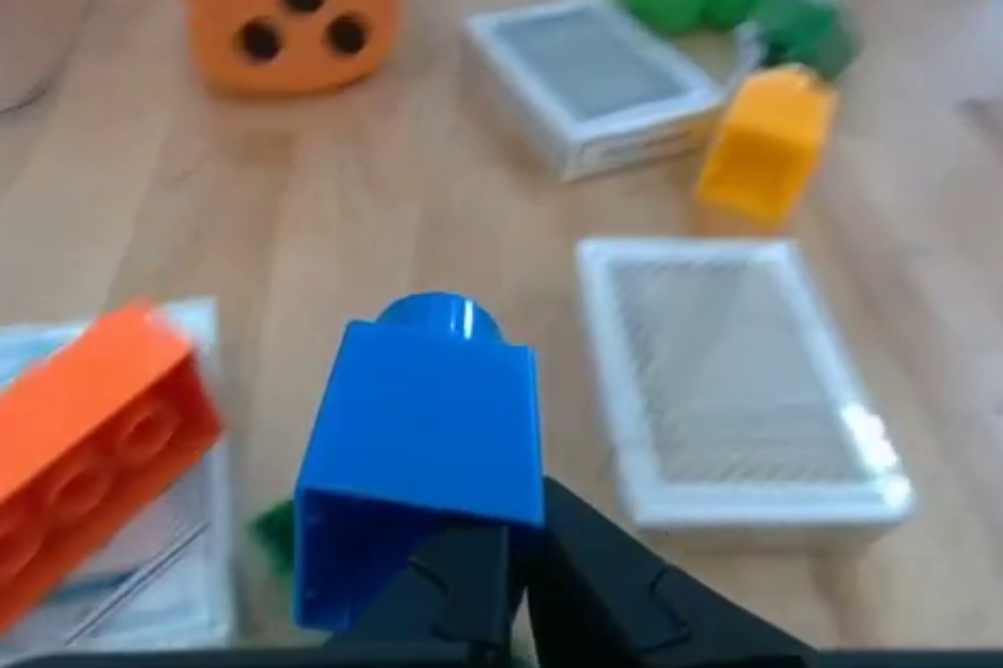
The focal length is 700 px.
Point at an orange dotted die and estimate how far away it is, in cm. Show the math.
Location: (293, 35)
Edges: (192, 41), (394, 41)
Apparent size = 394 − 192 = 202 px
Real size ≈ 7.5 cm
Depth = focal length × real size / apparent size = 700 × 7.5 / 202 = 26.0 cm
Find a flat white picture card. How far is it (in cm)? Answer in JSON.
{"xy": [56, 628], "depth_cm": 13.2}
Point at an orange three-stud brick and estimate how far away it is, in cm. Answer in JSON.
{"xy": [26, 497], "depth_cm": 12.1}
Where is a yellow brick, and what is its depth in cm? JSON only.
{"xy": [767, 142], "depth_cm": 22.5}
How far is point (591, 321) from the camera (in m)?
0.19
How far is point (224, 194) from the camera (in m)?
0.24
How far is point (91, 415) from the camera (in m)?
0.12
